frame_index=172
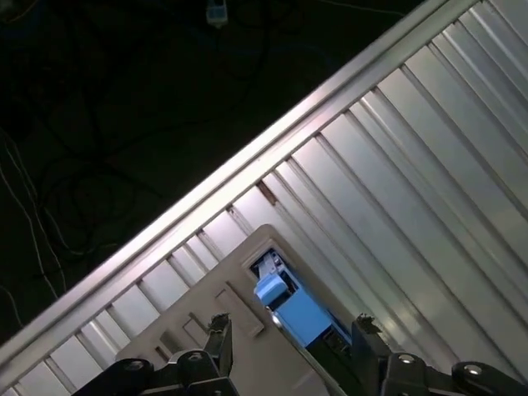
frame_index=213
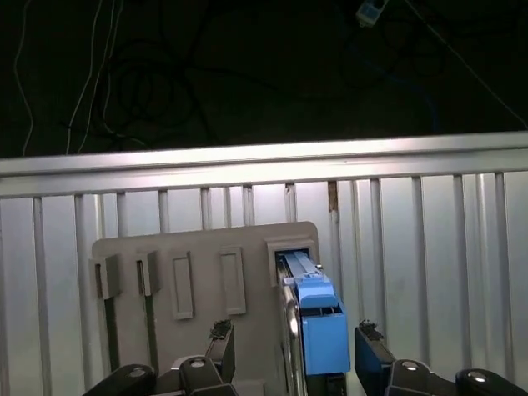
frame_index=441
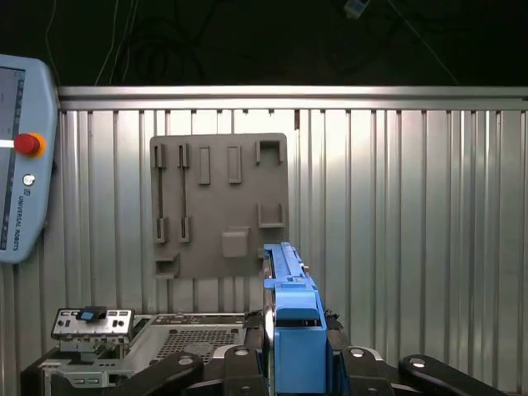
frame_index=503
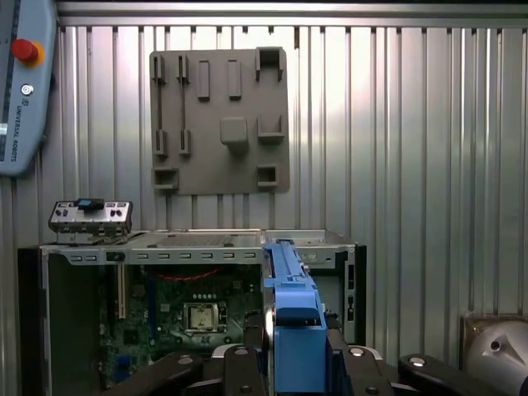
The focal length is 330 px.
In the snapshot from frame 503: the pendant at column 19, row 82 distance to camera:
47 centimeters
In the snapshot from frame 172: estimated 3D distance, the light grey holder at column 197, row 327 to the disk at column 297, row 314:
17 centimeters
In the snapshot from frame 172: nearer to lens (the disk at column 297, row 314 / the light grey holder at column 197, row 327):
the disk
